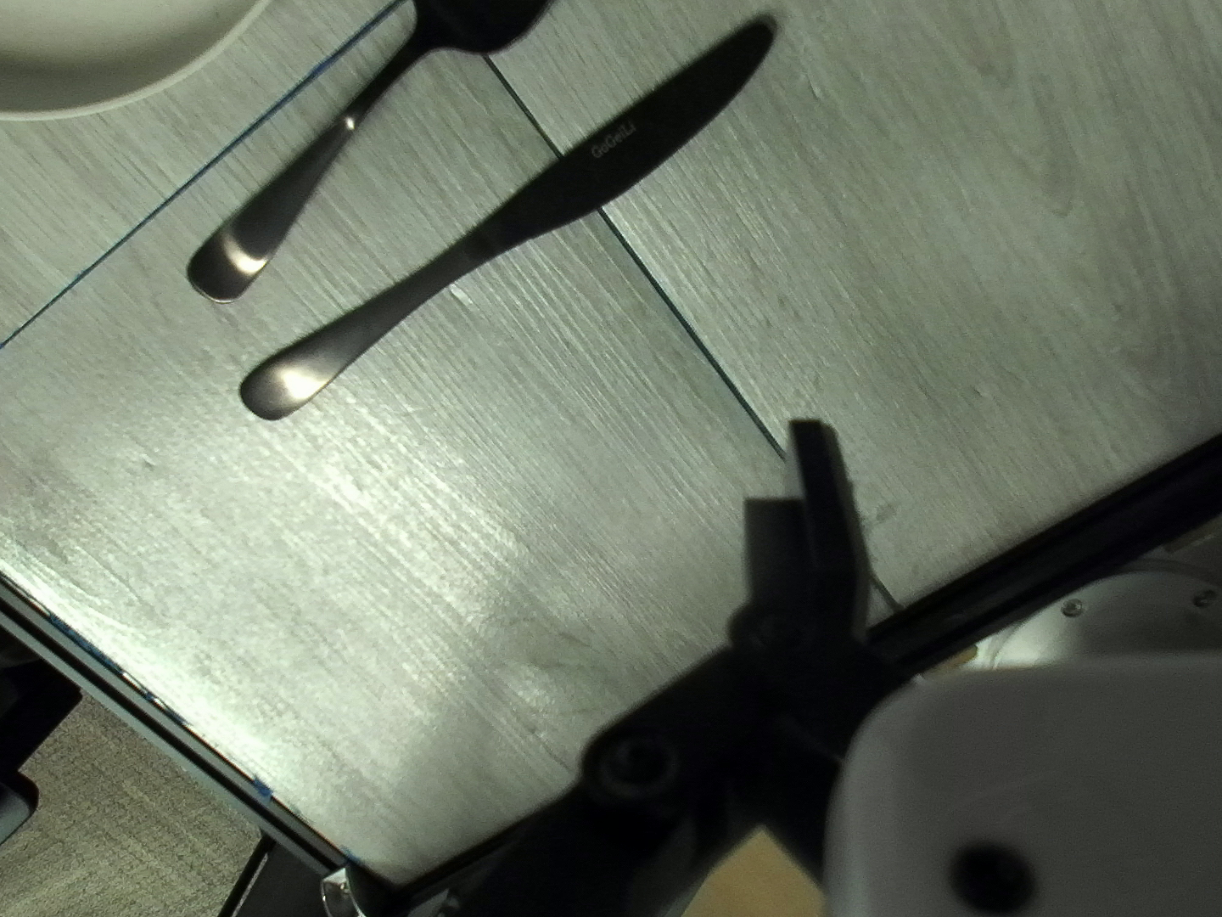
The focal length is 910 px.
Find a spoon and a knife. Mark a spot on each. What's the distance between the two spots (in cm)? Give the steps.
Spoon: at (270, 208), depth ~ 32.4 cm
Knife: at (649, 132), depth ~ 31.7 cm
Gap in the image plane ~ 13.8 cm
Depth gap = 32.4 - 31.7 = 0.7 cm
Total distance = sqrt(gap in the image plane**2 + depth gap**2) = sqrt(13.8**2 + 0.7**2) = 13.8 cm
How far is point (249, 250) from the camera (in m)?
0.331
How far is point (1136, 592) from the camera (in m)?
0.394
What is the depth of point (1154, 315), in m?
0.349
